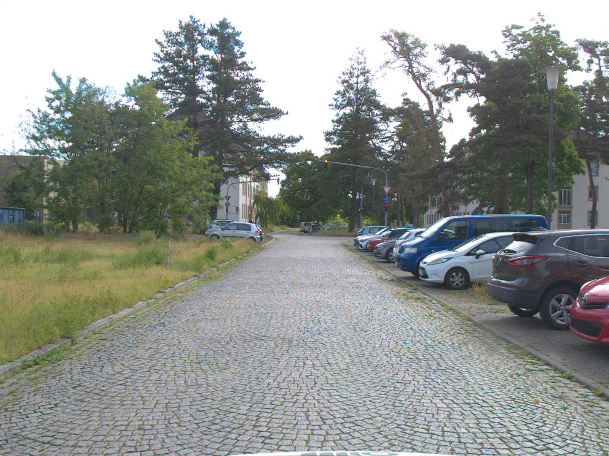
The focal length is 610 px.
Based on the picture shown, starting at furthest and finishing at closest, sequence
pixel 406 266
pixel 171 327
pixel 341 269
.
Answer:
pixel 341 269, pixel 406 266, pixel 171 327

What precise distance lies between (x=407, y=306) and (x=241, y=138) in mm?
50371

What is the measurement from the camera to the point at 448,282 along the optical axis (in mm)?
16319

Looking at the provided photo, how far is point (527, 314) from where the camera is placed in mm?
11435

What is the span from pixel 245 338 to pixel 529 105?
4721cm

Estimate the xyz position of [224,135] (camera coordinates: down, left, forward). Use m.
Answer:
(-8.51, 7.65, 59.01)

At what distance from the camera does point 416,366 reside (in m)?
6.96

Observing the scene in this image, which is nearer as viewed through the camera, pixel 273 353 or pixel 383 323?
pixel 273 353

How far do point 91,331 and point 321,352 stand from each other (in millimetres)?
3557

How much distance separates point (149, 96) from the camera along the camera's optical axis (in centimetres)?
3921

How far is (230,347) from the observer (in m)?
7.98

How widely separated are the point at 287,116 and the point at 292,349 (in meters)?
57.5

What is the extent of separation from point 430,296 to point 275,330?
271 inches

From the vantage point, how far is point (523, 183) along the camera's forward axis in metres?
64.9

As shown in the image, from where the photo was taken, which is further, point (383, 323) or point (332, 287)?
point (332, 287)

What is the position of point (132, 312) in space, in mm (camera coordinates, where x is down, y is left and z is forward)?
(1418, 3008, 10843)

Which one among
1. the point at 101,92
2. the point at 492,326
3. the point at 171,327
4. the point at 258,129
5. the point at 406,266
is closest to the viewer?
the point at 171,327

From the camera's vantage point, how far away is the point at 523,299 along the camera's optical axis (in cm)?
1004

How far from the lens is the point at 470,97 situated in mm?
41216

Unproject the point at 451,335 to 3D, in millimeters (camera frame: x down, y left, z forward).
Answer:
(1539, -2191, 9149)

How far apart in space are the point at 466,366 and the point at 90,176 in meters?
34.8

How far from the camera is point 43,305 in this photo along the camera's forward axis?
10.7 meters

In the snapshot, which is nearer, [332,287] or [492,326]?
[492,326]
